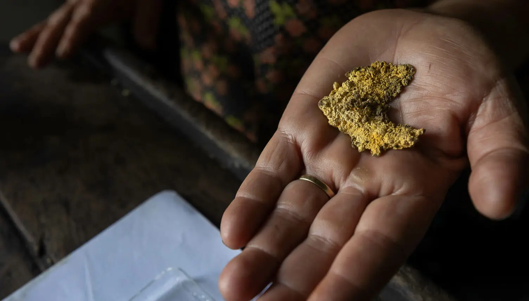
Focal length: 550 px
Prompt: Please, the length of the gold ring near column 318, row 184?
Response: 17 mm

Prompt: Does the gold nugget near column 371, row 107 fit in 80 mm of space side to side?
Response: yes

Prompt: From this vantage point, how far off is the gold ring near column 318, row 184?
Response: 259 mm

